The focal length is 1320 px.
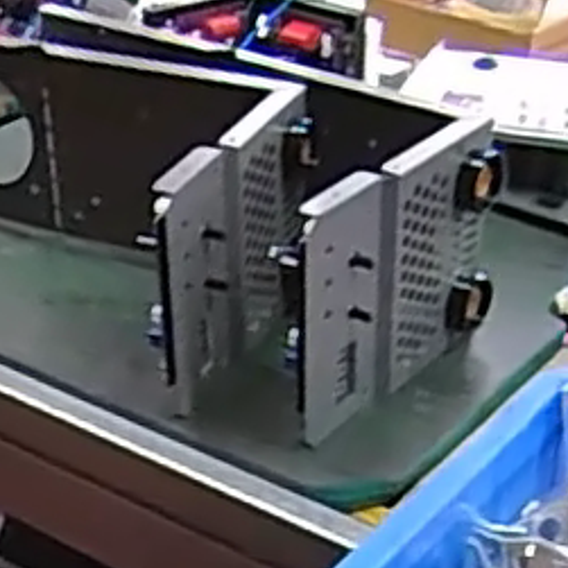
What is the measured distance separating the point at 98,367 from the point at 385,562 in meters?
0.41

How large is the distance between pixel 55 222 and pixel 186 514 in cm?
31.8

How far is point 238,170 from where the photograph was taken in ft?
2.62

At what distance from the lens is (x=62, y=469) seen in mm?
834

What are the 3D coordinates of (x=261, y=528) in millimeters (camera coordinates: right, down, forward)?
(-13, 138, 742)

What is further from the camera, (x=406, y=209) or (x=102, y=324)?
(x=102, y=324)

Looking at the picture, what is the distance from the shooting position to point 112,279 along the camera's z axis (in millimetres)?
955

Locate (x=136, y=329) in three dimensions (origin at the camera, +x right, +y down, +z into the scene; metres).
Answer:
(-0.100, 0.031, 0.899)

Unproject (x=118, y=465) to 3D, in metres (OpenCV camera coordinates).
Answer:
(-0.100, 0.110, 0.795)

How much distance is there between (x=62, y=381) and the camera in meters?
0.84

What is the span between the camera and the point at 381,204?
2.398 feet

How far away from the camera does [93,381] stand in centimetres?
83.8

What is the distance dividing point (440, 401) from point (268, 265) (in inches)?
5.61

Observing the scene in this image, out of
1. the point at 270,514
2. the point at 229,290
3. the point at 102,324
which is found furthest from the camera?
the point at 102,324

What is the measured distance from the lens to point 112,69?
92.2cm

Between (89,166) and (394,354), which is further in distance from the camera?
(89,166)

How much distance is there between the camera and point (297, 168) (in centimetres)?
86.5

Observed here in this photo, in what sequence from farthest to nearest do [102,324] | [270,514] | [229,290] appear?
[102,324] → [229,290] → [270,514]

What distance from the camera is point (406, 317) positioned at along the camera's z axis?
2.641ft

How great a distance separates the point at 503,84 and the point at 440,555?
681mm

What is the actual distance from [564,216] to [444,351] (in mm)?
236

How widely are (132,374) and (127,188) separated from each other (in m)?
0.17
